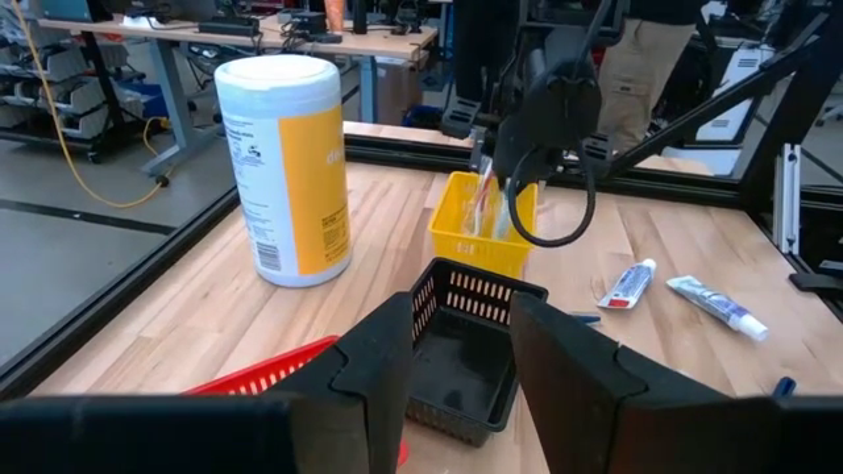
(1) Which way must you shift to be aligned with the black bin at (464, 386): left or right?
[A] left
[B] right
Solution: [B]
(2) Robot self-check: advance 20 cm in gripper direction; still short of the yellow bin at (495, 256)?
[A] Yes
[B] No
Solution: [A]
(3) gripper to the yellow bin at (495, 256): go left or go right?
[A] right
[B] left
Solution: [A]
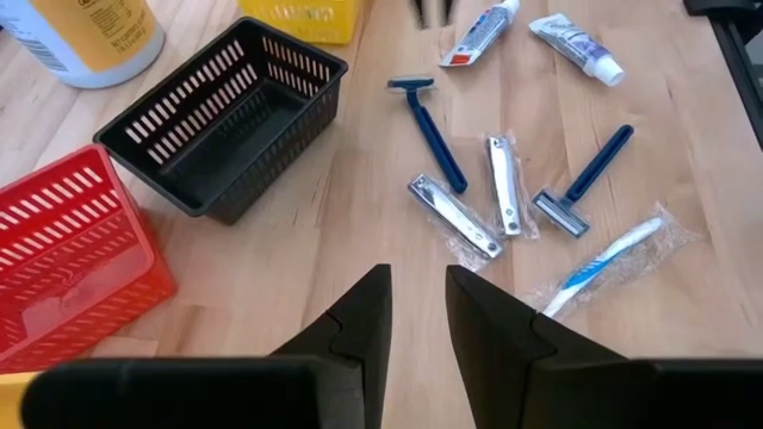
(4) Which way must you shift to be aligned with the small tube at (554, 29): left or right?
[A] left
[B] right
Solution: [B]
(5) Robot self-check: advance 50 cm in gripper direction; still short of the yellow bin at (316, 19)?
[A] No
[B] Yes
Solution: [A]
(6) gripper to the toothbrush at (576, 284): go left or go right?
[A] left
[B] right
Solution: [B]
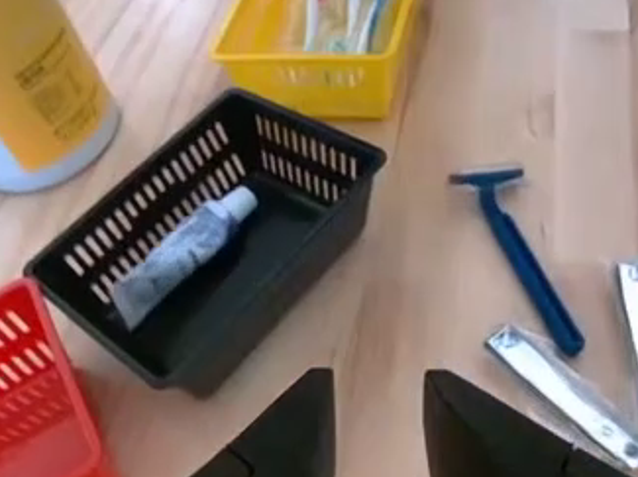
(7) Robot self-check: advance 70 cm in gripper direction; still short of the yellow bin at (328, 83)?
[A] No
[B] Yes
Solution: [A]
